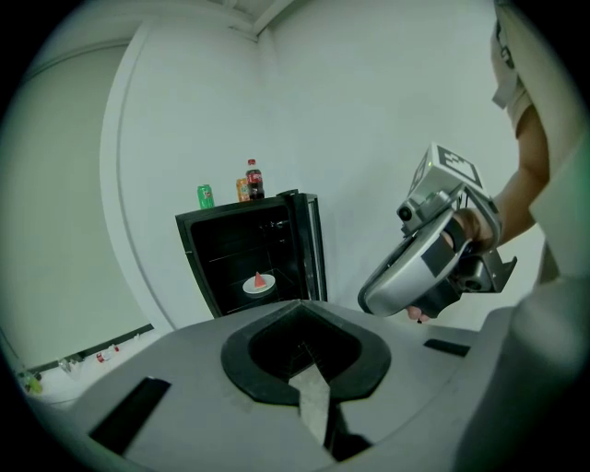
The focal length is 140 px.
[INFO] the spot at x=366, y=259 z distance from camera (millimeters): 708
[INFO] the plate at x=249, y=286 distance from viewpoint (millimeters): 588
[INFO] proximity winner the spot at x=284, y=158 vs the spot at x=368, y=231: spot at x=368, y=231
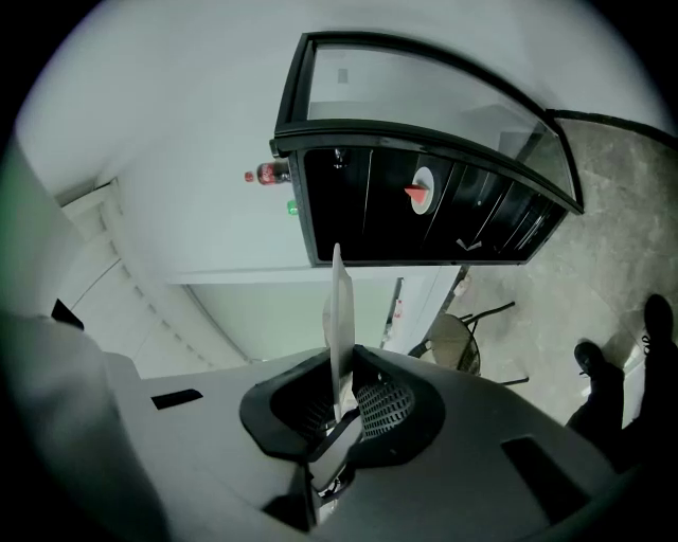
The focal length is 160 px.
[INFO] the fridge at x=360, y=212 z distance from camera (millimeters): 449
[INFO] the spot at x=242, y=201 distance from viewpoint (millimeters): 690
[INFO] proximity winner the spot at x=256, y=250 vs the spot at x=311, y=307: spot at x=256, y=250
